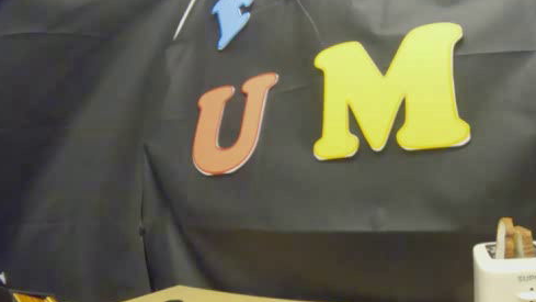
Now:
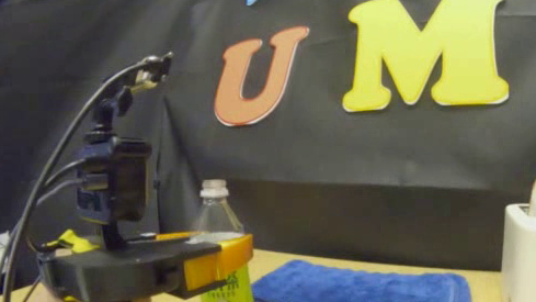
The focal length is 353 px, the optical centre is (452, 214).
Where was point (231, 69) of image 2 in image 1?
[207, 117]
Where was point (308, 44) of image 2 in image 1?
[278, 91]
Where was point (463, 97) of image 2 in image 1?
[427, 141]
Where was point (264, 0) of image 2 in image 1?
[234, 45]
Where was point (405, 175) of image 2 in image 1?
[376, 218]
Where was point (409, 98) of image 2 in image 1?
[376, 144]
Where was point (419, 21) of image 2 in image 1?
[381, 65]
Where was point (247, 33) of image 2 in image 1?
[219, 79]
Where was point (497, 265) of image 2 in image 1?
[470, 301]
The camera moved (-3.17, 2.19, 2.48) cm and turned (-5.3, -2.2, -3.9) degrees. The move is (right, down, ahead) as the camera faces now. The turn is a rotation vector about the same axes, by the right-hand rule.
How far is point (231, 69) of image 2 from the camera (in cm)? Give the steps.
In image 1: (207, 117)
Lens distortion: too large to triangulate
Depth by eye ≈ 76.6 cm
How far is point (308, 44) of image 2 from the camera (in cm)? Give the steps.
In image 1: (278, 91)
Lens distortion: too large to triangulate
Depth by eye ≈ 70.1 cm
